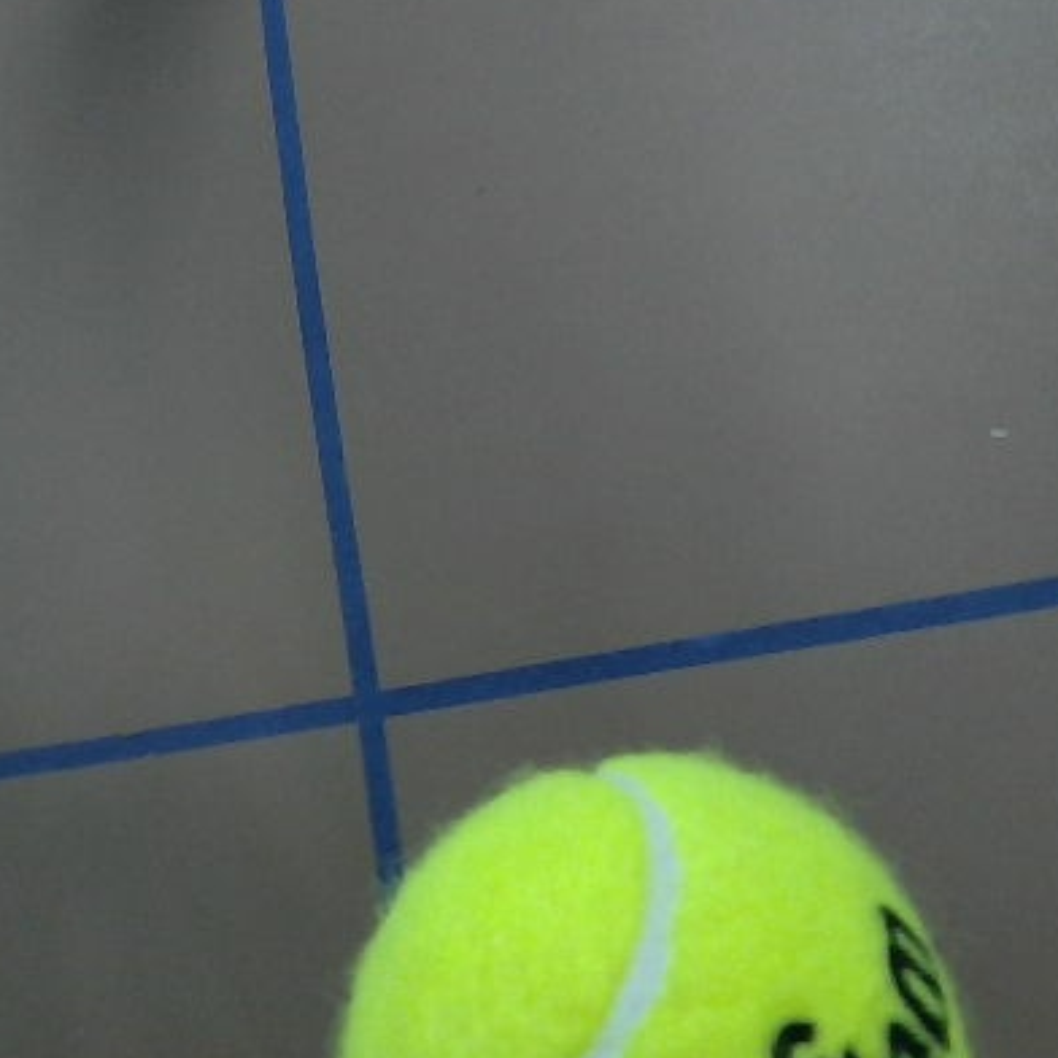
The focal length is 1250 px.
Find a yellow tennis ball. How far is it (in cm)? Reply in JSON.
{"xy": [654, 927], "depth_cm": 11.8}
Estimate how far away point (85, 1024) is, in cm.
45.5
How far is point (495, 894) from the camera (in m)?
0.125
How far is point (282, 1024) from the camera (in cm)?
43.9
